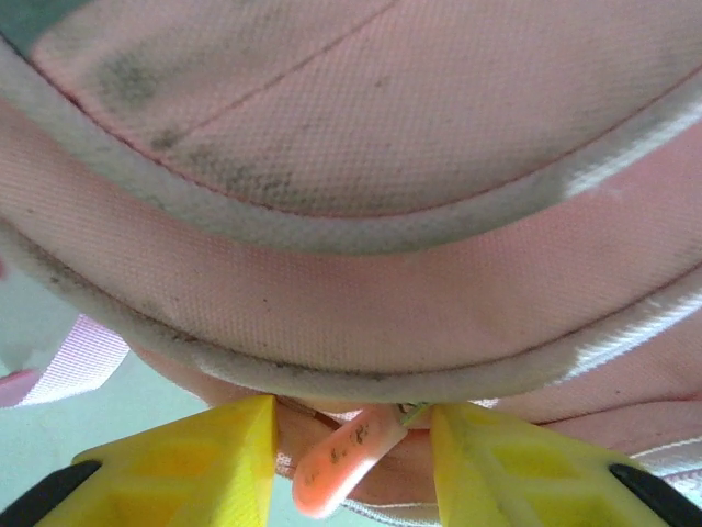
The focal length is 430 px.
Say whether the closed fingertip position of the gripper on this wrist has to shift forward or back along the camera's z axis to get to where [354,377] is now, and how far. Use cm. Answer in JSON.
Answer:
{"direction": "back", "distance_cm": 2.6}

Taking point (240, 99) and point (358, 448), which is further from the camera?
point (358, 448)

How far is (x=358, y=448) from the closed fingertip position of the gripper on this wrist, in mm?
10

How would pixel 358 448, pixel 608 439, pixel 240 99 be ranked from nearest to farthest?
pixel 240 99 < pixel 358 448 < pixel 608 439

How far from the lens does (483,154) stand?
0.059m

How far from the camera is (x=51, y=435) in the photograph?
20.4 centimetres

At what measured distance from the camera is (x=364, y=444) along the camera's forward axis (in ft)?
0.276

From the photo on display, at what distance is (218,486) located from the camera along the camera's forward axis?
59 mm

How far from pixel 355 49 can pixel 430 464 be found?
0.083 m

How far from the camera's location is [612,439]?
10.4cm

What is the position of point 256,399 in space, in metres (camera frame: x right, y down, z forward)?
(-0.019, 0.028, 0.088)

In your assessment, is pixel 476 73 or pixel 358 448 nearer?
pixel 476 73

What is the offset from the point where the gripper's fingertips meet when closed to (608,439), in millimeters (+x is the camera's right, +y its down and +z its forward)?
(63, 10, 12)

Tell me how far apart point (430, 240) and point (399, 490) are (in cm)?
6.5

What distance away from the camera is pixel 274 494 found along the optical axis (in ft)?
0.617

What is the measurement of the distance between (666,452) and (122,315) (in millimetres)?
121

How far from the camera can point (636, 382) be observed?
4.11 inches

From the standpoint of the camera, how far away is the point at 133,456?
0.066 meters

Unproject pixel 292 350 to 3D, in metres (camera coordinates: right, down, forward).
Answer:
(-0.009, 0.014, 0.069)

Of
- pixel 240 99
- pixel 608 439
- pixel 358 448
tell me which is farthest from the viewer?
pixel 608 439

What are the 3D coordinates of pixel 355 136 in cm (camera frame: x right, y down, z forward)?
(0.1, -1.7, 5.9)

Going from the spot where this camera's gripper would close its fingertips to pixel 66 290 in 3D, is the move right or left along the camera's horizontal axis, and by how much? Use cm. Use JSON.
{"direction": "left", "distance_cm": 4.6}

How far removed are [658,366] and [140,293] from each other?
0.115 m

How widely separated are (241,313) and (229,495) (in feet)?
0.088

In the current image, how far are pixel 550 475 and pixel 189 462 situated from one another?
0.193ft

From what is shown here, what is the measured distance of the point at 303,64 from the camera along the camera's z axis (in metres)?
0.059
